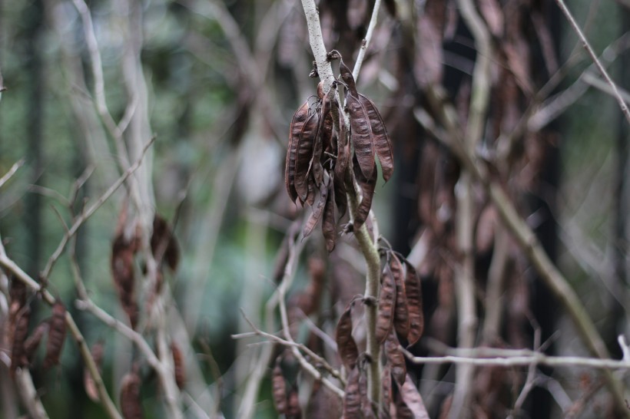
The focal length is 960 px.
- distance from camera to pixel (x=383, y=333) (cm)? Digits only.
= 77.9
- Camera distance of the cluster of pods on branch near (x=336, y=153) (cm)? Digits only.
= 73.6
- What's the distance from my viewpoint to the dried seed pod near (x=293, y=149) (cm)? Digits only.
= 73.6
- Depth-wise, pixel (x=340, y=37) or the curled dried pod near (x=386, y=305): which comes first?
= curled dried pod near (x=386, y=305)
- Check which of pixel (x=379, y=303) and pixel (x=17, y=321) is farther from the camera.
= pixel (x=17, y=321)
